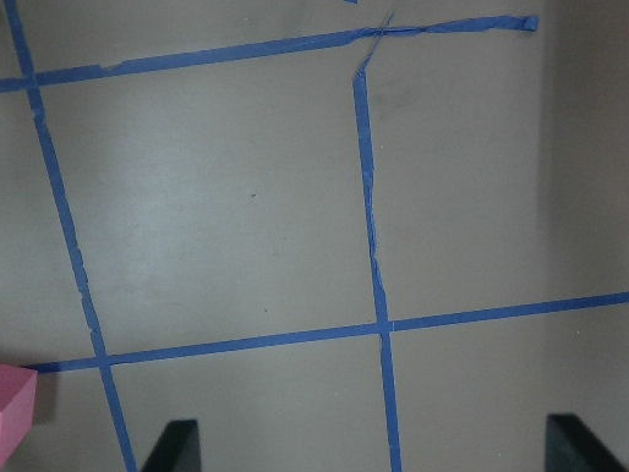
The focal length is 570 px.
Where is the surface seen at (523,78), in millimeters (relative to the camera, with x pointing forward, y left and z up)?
(421, -157, 118)

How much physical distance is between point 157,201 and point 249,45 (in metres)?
0.140

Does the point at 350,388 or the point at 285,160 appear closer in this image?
the point at 285,160

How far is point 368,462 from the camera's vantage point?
1.721 ft

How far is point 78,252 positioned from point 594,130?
419mm

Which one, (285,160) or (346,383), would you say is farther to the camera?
(346,383)

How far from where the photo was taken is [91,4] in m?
0.408

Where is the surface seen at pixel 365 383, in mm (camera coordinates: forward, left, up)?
(500, -45, -129)

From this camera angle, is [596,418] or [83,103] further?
[596,418]

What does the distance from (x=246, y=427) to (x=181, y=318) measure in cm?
11.9

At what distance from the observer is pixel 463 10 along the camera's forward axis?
407 mm

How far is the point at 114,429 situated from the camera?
51.7 centimetres

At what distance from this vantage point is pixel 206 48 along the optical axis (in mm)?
417

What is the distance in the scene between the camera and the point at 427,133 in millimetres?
434

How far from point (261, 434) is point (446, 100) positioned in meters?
0.331

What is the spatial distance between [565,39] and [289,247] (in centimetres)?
26.2

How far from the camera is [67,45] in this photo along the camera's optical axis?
1.369 ft

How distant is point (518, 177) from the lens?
17.48 inches

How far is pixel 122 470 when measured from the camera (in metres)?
0.529

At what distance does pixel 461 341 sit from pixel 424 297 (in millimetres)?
54

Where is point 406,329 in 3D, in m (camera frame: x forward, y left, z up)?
(0.484, -0.079, -0.080)
